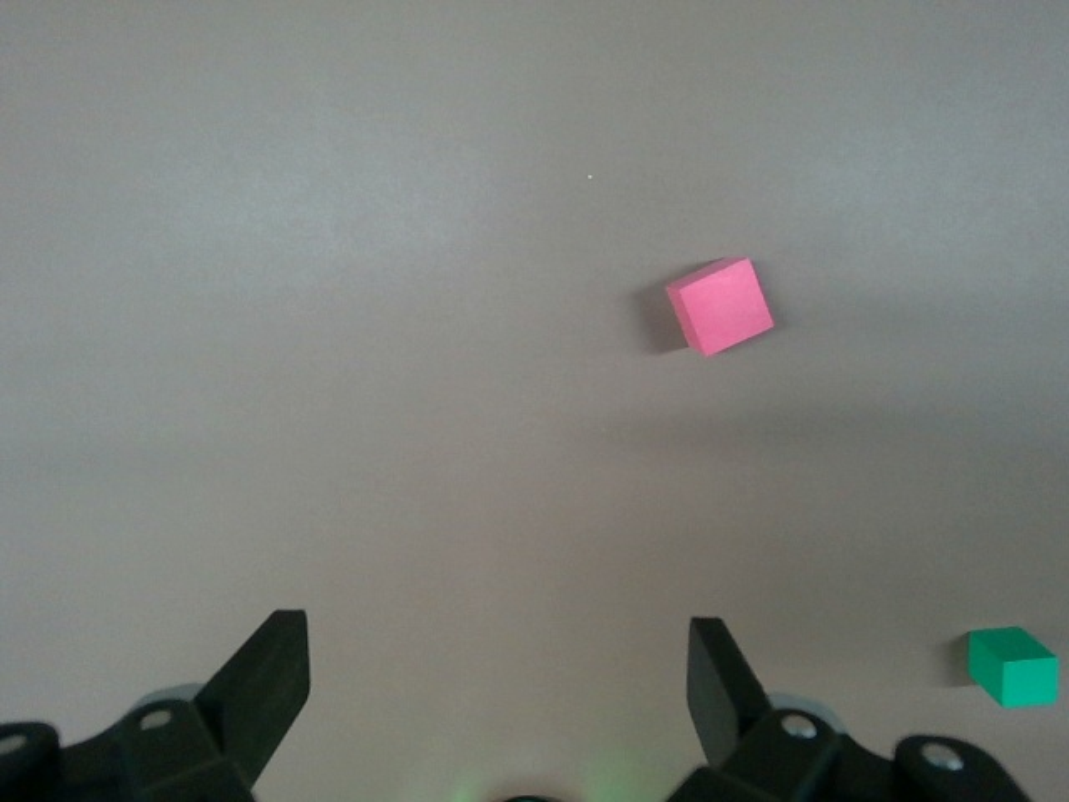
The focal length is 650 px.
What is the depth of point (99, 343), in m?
0.58
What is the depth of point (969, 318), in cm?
56.8
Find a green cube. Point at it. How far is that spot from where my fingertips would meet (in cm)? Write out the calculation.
Where the fingertips would meet: pixel (499, 653), depth ≈ 16.4 cm
Green cube: pixel (1011, 664), depth ≈ 58.6 cm
Ahead = object depth - fingertip depth = 58.6 - 16.4 = 42.2 cm
Right of the fingertips ≈ 44.1 cm
Down from the fingertips ≈ 17.2 cm
Distance = sqrt(ahead^2 + right^2 + down^2) = sqrt(42.2^2 + 44.1^2 + 17.2^2) = 63.4 cm
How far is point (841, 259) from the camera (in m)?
0.56
